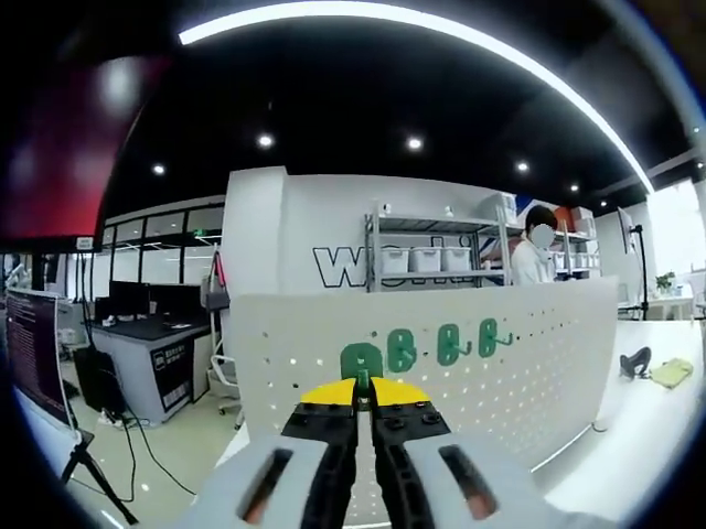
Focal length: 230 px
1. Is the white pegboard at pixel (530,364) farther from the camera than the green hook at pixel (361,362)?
Yes
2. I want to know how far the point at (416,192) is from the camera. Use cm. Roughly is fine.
288 cm
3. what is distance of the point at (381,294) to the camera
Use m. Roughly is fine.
0.22 m
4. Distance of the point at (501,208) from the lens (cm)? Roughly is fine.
228 cm
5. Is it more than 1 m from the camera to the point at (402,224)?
Yes
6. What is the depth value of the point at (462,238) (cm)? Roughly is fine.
287 cm
